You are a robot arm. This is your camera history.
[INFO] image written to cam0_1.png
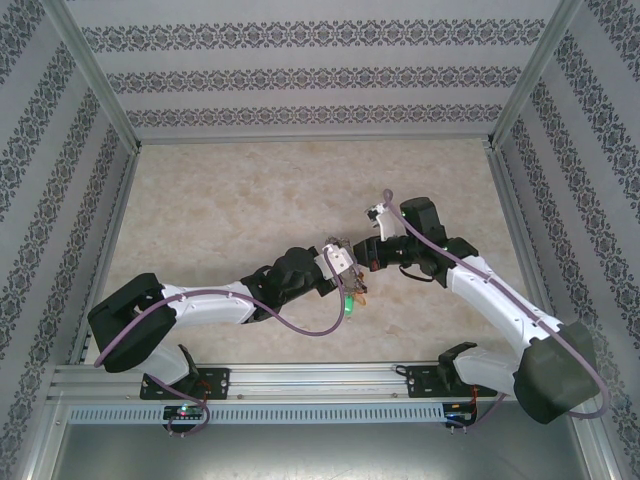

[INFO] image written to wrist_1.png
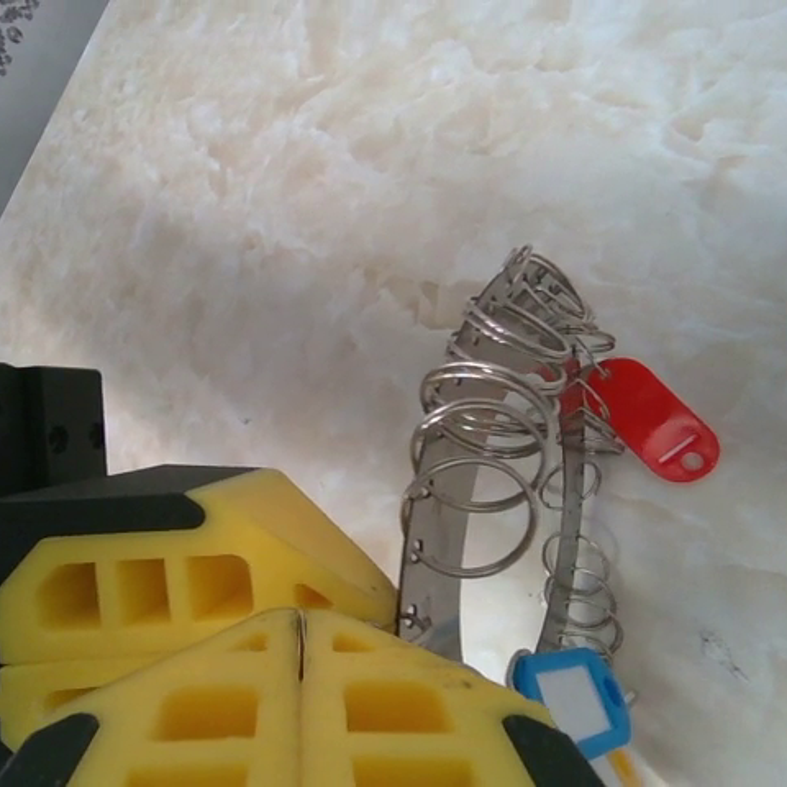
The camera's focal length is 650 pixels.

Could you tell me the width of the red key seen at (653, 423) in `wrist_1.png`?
About 22 mm.

